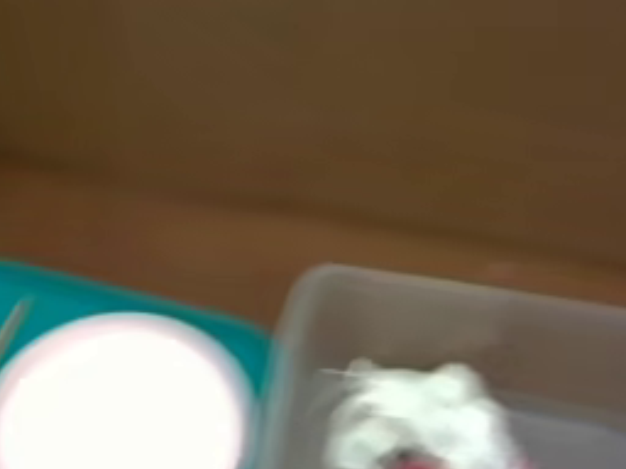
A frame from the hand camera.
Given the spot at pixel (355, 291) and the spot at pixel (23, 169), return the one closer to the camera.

the spot at pixel (355, 291)

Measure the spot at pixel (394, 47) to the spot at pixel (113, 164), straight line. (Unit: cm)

approximately 28.8 centimeters

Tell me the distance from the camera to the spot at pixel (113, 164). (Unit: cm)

approximately 74.0 centimeters

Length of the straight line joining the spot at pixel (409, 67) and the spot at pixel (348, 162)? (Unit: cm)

approximately 10.4 centimeters

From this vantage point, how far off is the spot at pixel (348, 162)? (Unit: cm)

approximately 68.9 centimeters

